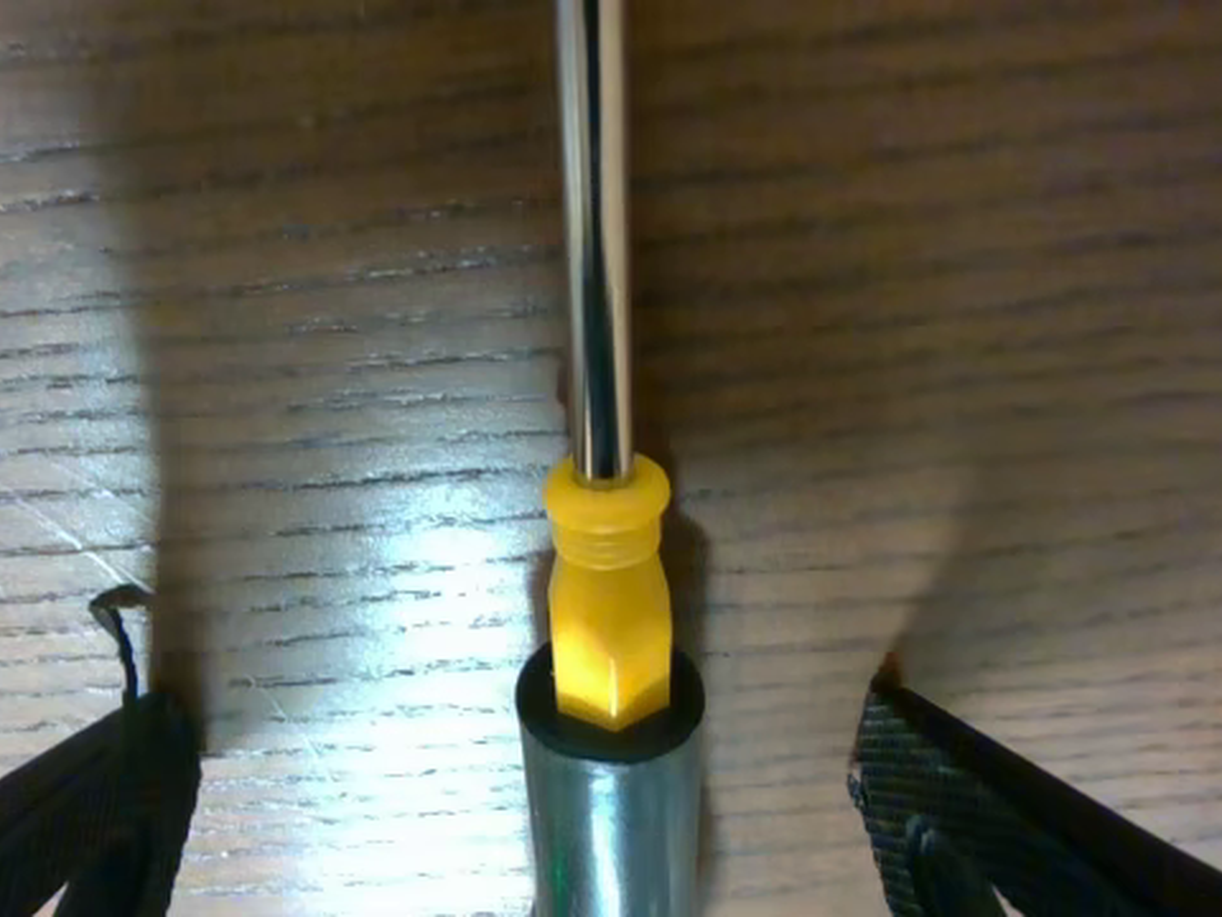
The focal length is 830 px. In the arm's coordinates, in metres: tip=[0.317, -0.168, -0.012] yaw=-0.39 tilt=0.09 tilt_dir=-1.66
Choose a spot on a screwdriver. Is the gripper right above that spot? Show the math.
Screwdriver: at (609, 686)
Spot straight below the gripper: (517, 758)
Offset right in the picture ≈ 0.008 m
Offset up in the picture ≈ 0.024 m
Picture right, in the arm's axes = (cos(yaw), sin(yaw)) = (cos(-0.39), sin(-0.39)) = (0.925, -0.380)
Picture up, in the arm's axes = (-sin(yaw), cos(yaw)) = (0.380, 0.925)
Move = offset right · picture right + offset up · picture up = 0.008 · (0.925, -0.380) + 0.024 · (0.380, 0.925) = (0.017, 0.019) m
Target = tip + move = (0.317, -0.168) + (0.017, 0.019) = (0.334, -0.149) m
Length of the move = √(0.017² + 0.019²) = 0.025 m
Lined up (within 0.02 m)? 0.025 ≥ 0.02, so no
